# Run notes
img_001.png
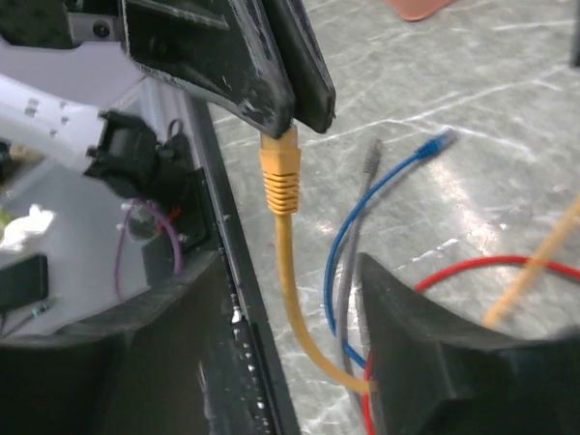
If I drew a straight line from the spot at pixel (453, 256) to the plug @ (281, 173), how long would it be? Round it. 28cm
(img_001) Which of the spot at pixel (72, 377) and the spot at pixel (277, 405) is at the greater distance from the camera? the spot at pixel (277, 405)
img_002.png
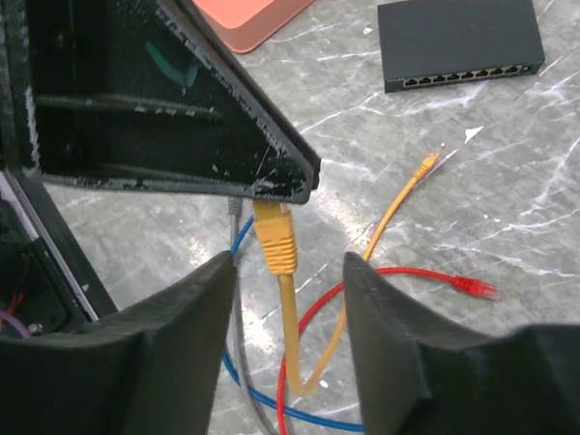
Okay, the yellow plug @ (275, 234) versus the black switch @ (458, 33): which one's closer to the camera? the yellow plug
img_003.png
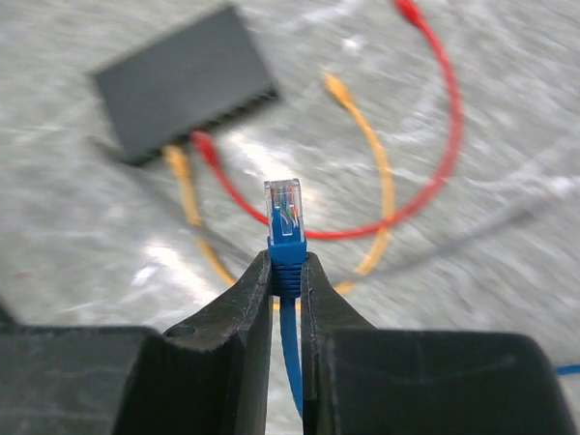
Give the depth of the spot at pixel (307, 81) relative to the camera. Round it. 37cm
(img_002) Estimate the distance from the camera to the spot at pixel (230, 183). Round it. 12cm
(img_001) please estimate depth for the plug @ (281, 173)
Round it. 12cm
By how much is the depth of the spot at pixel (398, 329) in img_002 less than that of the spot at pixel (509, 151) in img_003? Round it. 26cm
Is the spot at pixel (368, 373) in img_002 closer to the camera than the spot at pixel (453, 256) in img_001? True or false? true
